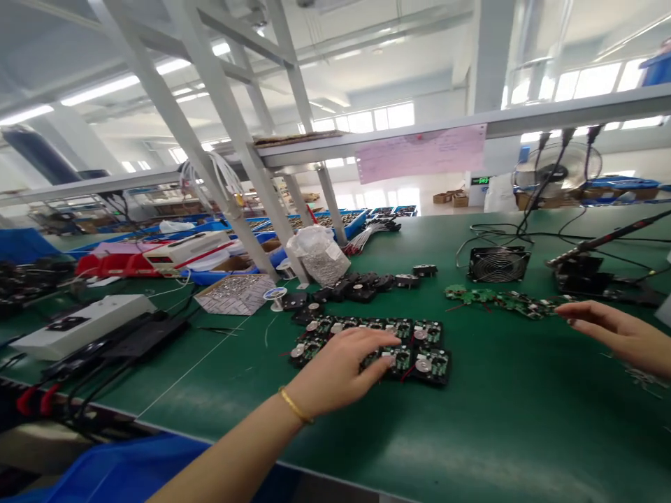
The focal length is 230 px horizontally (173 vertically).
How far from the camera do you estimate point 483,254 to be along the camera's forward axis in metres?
0.50

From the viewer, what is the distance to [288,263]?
76.4cm

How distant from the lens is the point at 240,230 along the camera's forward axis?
65.8 cm

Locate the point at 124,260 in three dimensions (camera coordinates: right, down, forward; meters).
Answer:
(-0.863, 0.047, 1.104)

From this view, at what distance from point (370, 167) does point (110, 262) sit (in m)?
1.26

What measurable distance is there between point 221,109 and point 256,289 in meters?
0.52

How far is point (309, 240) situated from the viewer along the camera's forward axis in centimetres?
65.7

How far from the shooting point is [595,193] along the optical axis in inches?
95.98

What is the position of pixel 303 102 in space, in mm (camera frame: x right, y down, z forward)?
(-92, -592, 681)

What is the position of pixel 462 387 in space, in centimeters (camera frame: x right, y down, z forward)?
(20.5, 29.4, 34.1)

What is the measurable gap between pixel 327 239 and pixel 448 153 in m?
0.42

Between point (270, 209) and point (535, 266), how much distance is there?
0.75 metres

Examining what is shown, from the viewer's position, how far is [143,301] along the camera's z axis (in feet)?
2.43

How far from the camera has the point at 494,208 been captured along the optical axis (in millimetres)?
2712

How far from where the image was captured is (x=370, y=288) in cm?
58.1

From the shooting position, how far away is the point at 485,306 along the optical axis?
0.45 meters
